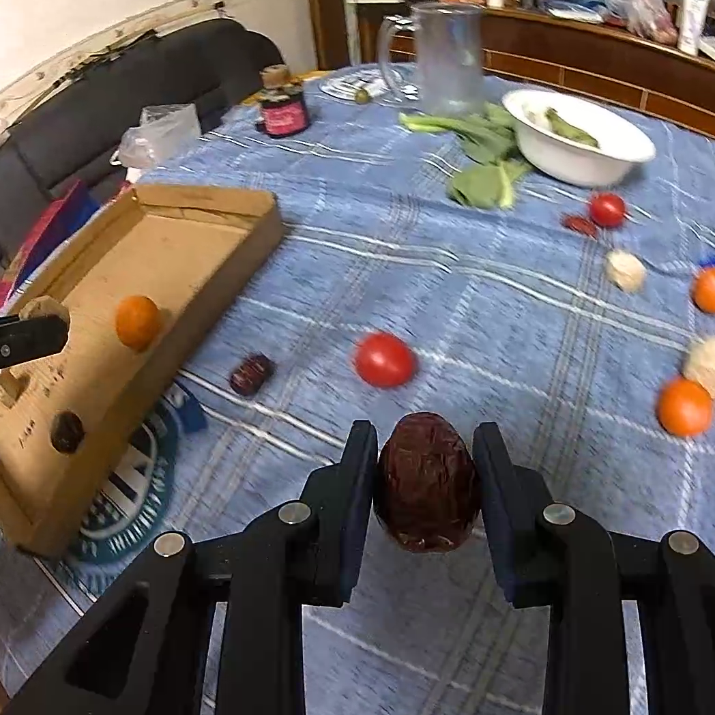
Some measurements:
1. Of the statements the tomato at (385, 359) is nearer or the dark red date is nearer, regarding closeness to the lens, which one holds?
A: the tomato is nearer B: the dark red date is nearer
B
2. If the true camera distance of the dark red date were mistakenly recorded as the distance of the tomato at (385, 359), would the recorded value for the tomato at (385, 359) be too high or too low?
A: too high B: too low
B
